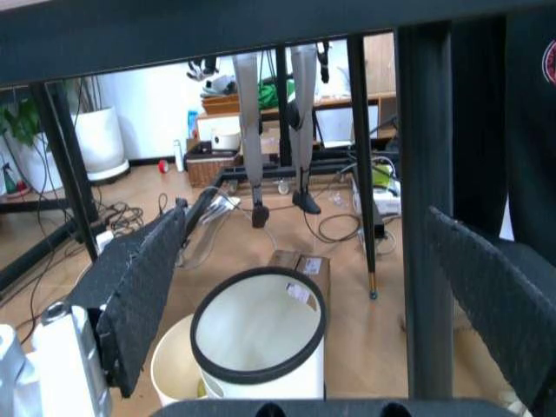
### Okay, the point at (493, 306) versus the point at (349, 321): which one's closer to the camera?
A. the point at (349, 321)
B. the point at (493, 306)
B. the point at (493, 306)

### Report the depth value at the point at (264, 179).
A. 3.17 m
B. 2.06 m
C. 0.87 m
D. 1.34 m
B. 2.06 m

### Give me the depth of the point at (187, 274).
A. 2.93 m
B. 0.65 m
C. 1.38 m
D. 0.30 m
C. 1.38 m

